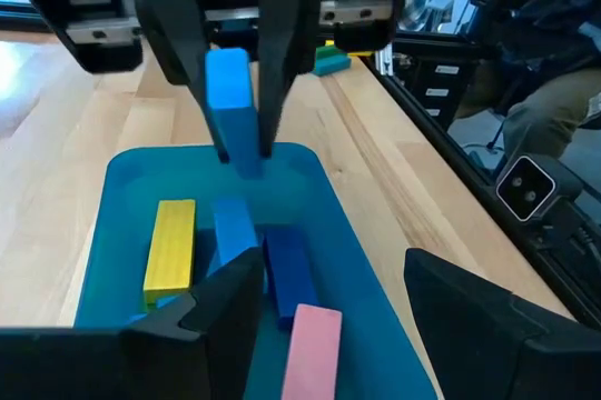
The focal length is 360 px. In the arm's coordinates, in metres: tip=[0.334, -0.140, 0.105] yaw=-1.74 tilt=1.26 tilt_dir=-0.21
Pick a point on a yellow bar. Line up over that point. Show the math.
Yellow bar: at (170, 247)
Spot straight below the gripper: (293, 388)
Offset right in the picture ≈ -0.070 m
Offset up in the picture ≈ 0.067 m
Picture right, in the arm's axes = (cos(yaw), sin(yaw)) = (cos(-1.74), sin(-1.74)) = (-0.168, -0.986)
Picture up, in the arm's axes = (-sin(yaw), cos(yaw)) = (0.986, -0.168)
Move = offset right × picture right + offset up × picture up = -0.070 × (-0.168, -0.986) + 0.067 × (0.986, -0.168) = (0.078, 0.058) m
New position = tip + move = (0.334, -0.140) + (0.078, 0.058) = (0.412, -0.082) m
Length of the move = √(0.078² + 0.058²) = 0.097 m
Already lined up (within 0.02 m)? 0.097 ≥ 0.02, so no
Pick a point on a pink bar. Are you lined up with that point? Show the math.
Pink bar: at (309, 347)
Spot straight below the gripper: (293, 388)
Offset right in the picture ≈ 0.007 m
Offset up in the picture ≈ 0.018 m
Picture right, in the arm's axes = (cos(yaw), sin(yaw)) = (cos(-1.74), sin(-1.74)) = (-0.168, -0.986)
Picture up, in the arm's axes = (-sin(yaw), cos(yaw)) = (0.986, -0.168)
Move = offset right × picture right + offset up × picture up = 0.007 × (-0.168, -0.986) + 0.018 × (0.986, -0.168) = (0.017, -0.010) m
New position = tip + move = (0.334, -0.140) + (0.017, -0.010) = (0.351, -0.150) m
Length of the move = √(0.017² + (-0.010)²) = 0.01972 m
Lined up (within 0.02 m)? 0.01972 < 0.02, so yes
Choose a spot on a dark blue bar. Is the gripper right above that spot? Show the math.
Dark blue bar: at (288, 272)
Spot straight below the gripper: (293, 388)
Offset right in the picture ≈ -0.003 m
Offset up in the picture ≈ 0.076 m
Picture right, in the arm's axes = (cos(yaw), sin(yaw)) = (cos(-1.74), sin(-1.74)) = (-0.168, -0.986)
Picture up, in the arm's axes = (-sin(yaw), cos(yaw)) = (0.986, -0.168)
Move = offset right × picture right + offset up × picture up = -0.003 × (-0.168, -0.986) + 0.076 × (0.986, -0.168) = (0.075, -0.010) m
New position = tip + move = (0.334, -0.140) + (0.075, -0.010) = (0.409, -0.150) m
Length of the move = √(0.075² + (-0.010)²) = 0.076 m
Lined up (within 0.02 m)? 0.076 ≥ 0.02, so no
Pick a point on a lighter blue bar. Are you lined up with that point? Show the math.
Lighter blue bar: at (230, 231)
Spot straight below the gripper: (293, 388)
Offset right in the picture ≈ -0.039 m
Offset up in the picture ≈ 0.082 m
Picture right, in the arm's axes = (cos(yaw), sin(yaw)) = (cos(-1.74), sin(-1.74)) = (-0.168, -0.986)
Picture up, in the arm's axes = (-sin(yaw), cos(yaw)) = (0.986, -0.168)
Move = offset right × picture right + offset up × picture up = -0.039 × (-0.168, -0.986) + 0.082 × (0.986, -0.168) = (0.087, 0.025) m
New position = tip + move = (0.334, -0.140) + (0.087, 0.025) = (0.421, -0.115) m
Length of the move = √(0.087² + 0.025²) = 0.091 m
Lined up (within 0.02 m)? 0.091 ≥ 0.02, so no
